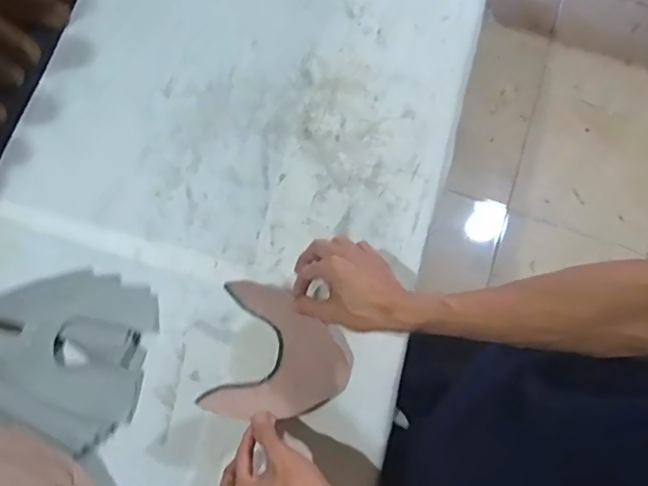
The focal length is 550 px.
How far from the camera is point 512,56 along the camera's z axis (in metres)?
1.584

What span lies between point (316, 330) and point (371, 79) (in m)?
0.367

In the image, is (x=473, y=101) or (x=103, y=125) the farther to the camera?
(x=473, y=101)

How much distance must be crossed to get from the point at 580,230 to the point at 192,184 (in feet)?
4.174

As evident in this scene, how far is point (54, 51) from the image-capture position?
30.98 inches

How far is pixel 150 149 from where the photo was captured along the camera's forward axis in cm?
75.2

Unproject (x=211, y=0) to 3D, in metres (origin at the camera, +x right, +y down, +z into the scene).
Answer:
(-0.162, -0.350, 0.792)

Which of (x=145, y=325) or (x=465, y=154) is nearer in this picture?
(x=145, y=325)

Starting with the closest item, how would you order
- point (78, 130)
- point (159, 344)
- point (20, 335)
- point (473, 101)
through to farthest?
point (20, 335) < point (159, 344) < point (78, 130) < point (473, 101)

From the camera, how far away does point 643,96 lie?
172.6cm

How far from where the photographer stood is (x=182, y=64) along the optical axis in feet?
2.588

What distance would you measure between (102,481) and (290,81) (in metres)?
0.555

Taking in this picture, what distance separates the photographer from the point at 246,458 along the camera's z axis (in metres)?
0.574

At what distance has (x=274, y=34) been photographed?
0.810 meters

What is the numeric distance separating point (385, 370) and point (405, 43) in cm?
46.2

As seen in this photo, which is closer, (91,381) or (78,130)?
(91,381)

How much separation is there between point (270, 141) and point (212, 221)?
0.448 ft

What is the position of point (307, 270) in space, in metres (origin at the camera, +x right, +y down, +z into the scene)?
(-0.019, 0.031, 0.620)

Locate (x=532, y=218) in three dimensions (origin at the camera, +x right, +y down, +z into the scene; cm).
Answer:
(59.4, -7.1, 160.0)

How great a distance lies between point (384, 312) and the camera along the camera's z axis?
0.557m

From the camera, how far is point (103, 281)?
2.254ft

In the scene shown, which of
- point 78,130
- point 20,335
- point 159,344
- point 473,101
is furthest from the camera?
point 473,101

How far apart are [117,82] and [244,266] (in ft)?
1.069
